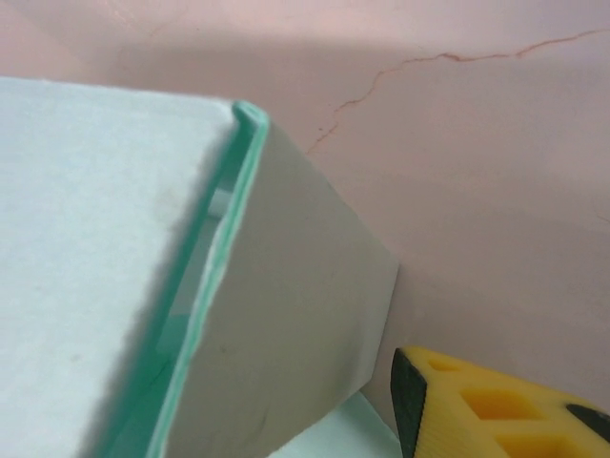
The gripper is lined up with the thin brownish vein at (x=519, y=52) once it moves 7.5 cm right and 6.9 cm up.
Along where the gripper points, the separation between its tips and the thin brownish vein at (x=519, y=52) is 7.8 cm.
